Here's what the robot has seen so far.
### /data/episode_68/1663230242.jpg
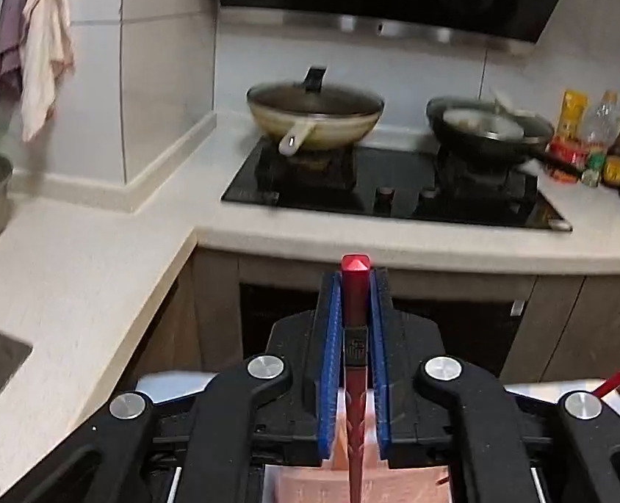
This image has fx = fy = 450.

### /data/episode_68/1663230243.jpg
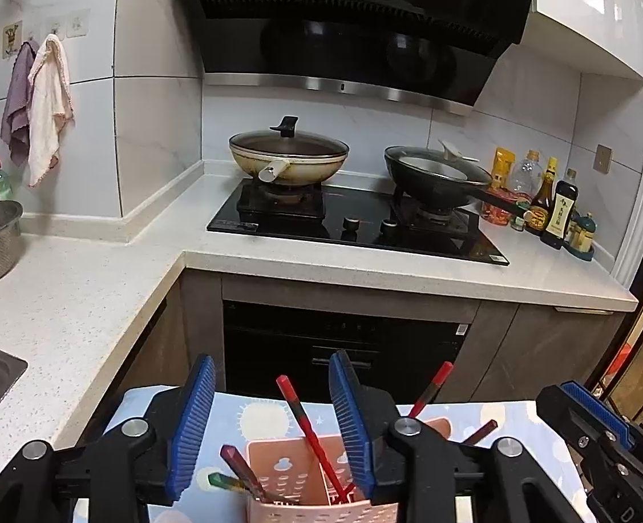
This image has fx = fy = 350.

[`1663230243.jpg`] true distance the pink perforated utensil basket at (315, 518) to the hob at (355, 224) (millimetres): 668
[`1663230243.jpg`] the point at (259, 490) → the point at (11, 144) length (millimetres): 797
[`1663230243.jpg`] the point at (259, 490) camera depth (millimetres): 188
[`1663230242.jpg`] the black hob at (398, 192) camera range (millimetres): 999
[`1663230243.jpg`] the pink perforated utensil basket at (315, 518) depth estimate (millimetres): 224
